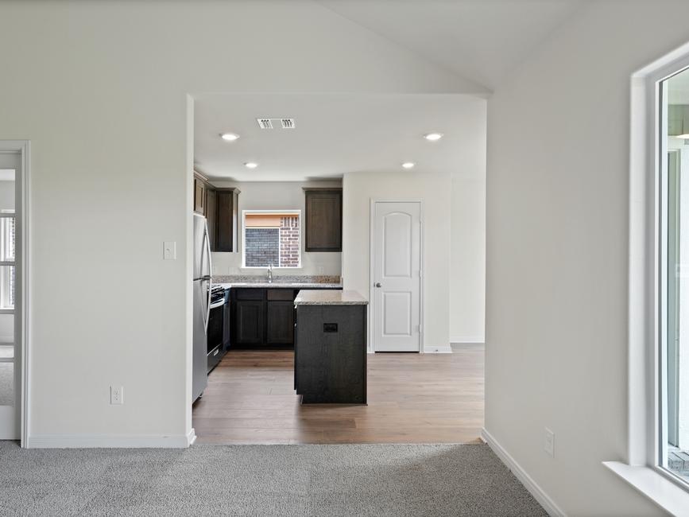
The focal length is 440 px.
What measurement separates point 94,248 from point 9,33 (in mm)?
1507

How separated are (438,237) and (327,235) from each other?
5.21 ft

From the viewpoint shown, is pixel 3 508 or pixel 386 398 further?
pixel 386 398

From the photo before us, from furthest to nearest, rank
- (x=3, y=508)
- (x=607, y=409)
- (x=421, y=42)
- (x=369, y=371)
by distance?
(x=369, y=371), (x=421, y=42), (x=3, y=508), (x=607, y=409)

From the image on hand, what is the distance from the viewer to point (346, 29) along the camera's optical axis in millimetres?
2862

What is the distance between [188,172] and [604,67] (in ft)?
7.87

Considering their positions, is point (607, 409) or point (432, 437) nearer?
point (607, 409)

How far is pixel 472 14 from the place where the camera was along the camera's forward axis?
235 cm

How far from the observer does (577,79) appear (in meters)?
1.97

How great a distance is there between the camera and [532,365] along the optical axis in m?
2.36

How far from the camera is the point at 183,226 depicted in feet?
9.44

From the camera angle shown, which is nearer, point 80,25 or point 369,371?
point 80,25

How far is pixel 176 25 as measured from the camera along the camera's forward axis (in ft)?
9.42

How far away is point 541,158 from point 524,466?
1.68m

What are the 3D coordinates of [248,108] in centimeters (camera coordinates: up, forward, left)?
(110, 321, 70)

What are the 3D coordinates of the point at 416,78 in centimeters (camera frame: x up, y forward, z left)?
(118, 289, -48)

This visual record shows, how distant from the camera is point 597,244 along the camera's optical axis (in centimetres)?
183

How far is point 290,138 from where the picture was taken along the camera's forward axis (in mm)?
4127

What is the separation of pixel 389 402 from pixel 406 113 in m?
2.43

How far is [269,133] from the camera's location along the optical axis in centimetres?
391

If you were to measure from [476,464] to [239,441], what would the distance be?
156 centimetres

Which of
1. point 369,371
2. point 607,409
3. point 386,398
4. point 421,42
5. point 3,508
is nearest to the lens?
point 607,409

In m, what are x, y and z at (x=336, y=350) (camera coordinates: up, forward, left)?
(-0.80, 3.80, 0.07)
